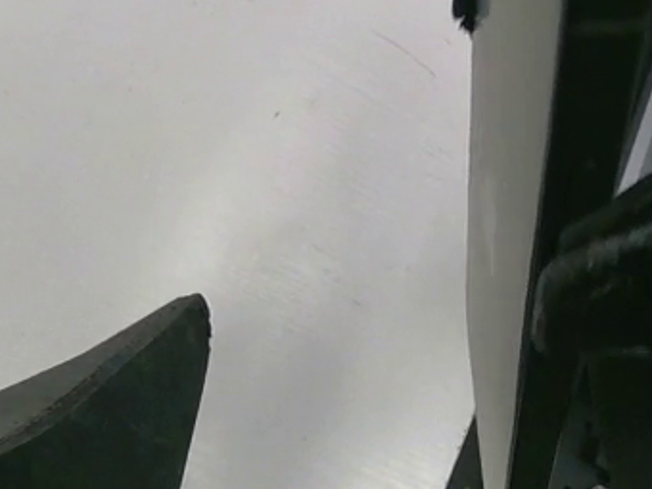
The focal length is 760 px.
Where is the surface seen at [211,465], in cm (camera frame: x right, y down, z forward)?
(-5.7, 11.2, 39.2)

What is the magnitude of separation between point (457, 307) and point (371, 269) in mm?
58

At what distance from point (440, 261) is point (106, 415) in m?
0.363

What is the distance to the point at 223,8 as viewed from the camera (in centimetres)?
46.0

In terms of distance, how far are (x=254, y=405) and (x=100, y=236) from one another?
0.393 ft

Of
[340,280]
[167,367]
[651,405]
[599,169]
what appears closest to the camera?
[599,169]

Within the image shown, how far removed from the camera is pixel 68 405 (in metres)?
0.094

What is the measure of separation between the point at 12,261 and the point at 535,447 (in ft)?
1.111

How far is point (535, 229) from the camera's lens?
0.280 feet

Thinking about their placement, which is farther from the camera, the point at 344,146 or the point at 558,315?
the point at 344,146

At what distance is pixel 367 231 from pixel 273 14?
14.7cm

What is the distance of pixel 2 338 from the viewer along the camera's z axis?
385mm

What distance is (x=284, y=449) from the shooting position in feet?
1.320

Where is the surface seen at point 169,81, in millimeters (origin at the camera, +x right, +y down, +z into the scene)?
(-89, -94, 440)

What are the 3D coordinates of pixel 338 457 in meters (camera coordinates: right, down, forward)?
(0.007, 0.114, 0.407)

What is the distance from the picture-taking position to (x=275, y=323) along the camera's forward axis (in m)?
0.418

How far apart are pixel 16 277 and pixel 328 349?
16.4cm

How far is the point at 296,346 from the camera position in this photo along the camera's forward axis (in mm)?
417

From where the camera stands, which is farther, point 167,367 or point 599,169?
point 167,367

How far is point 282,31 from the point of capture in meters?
0.466

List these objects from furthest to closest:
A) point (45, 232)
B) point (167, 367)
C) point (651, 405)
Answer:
point (45, 232)
point (167, 367)
point (651, 405)

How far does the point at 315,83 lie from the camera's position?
1.514 ft

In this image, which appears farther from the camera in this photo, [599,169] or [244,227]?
[244,227]
